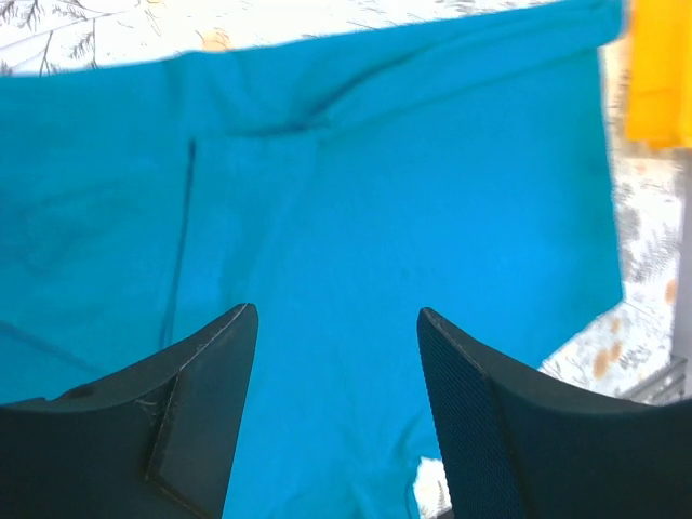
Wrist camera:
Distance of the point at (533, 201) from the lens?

41.2 centimeters

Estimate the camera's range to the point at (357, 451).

32.1 centimeters

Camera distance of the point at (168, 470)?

7.5 centimeters

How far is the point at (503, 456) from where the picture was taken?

7.0 centimeters

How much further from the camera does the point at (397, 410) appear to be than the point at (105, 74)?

14.0 centimeters

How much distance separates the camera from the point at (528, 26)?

36.9 centimeters

